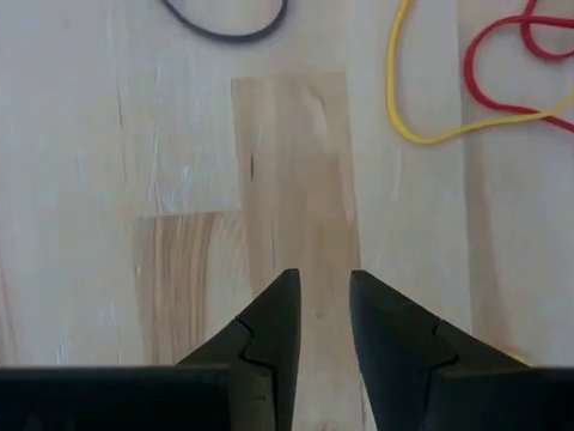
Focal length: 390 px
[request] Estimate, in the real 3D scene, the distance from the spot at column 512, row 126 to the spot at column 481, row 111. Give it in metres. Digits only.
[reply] 0.014
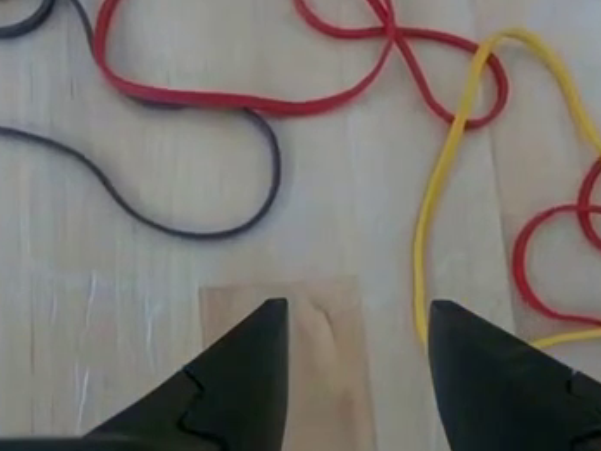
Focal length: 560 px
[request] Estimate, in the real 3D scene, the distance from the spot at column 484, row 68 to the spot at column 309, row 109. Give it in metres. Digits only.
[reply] 0.056
